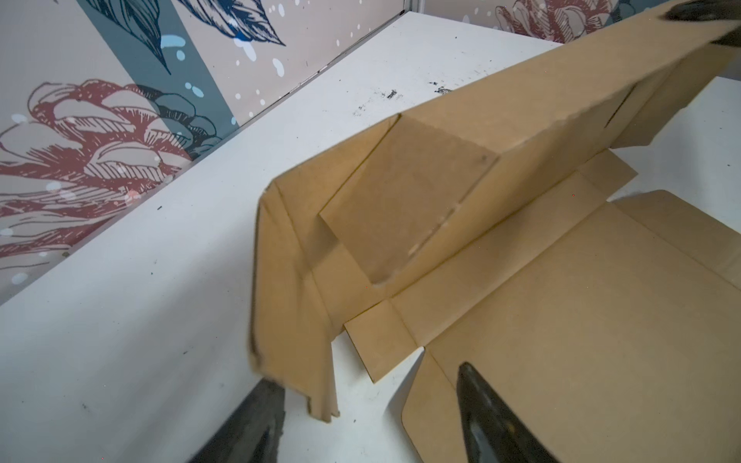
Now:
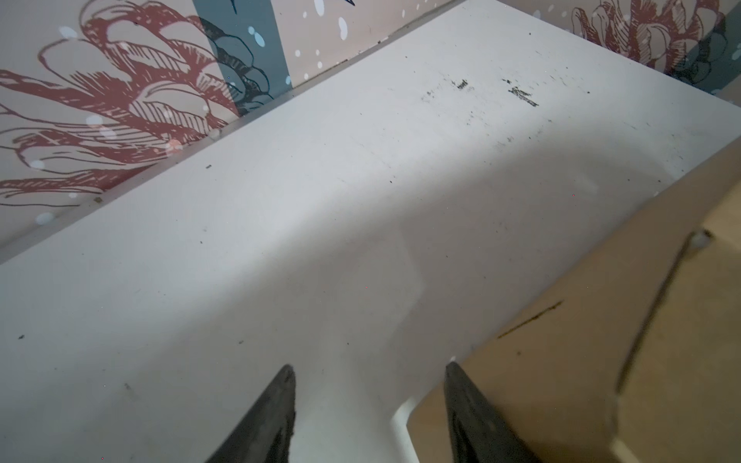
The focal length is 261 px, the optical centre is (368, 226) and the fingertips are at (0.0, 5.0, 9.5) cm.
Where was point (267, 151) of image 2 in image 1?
[212, 185]
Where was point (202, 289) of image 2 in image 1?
[152, 312]
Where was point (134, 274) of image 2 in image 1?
[93, 309]
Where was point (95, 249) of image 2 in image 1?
[60, 294]
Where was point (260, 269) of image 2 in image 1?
[203, 287]
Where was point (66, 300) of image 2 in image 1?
[34, 342]
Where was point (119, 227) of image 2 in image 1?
[82, 273]
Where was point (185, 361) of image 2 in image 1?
[137, 374]
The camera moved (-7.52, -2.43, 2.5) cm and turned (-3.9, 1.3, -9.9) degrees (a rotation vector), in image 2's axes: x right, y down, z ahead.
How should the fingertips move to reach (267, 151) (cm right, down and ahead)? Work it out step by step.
Match in image 1: (212, 185)
Lens distortion: small
Corrected for the turn = (212, 185) rotated by (3.9, -1.3, 9.9) degrees = (212, 138)
Parallax in x = 212 - 267 = -55 px
Pixels from centre = 212 - 368 = -156 px
Depth = (focal length * move right - pixels from centre * move ahead) / parallax = (261 * (-7.52) - (-156) * 2.5) / (-55) = (-1962.72 - (-390)) / (-55) = -1572.72 / (-55) = 28.6 cm
Right of the camera ≈ -11.1 cm
Down from the camera ≈ -7.7 cm
From the fingertips = (right, down, depth) - fingertips = (-11.1, -7.7, 28.6) - (0.0, 5.0, 9.5) = (-11.1, -12.7, 19.1) cm
Between the fingers? no
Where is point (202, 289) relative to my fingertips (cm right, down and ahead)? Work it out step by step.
Match in image 1: (152, 312)
Lens distortion: small
Corrected for the turn = (152, 312) rotated by (3.9, -1.3, 9.9) degrees = (135, 256)
Parallax in x = 135 - 202 = -67 px
Pixels from centre = 135 - 368 = -233 px
Depth = (focal length * move right - pixels from centre * move ahead) / parallax = (261 * (-7.52) - (-233) * 2.5) / (-67) = (-1962.72 - (-582.5)) / (-67) = -1380.22 / (-67) = 20.6 cm
Right of the camera ≈ -13.2 cm
Down from the camera ≈ 4.7 cm
From the fingertips = (right, down, depth) - fingertips = (-13.2, 4.7, 20.6) - (0.0, 5.0, 9.5) = (-13.2, -0.3, 11.1) cm
Between the fingers? no
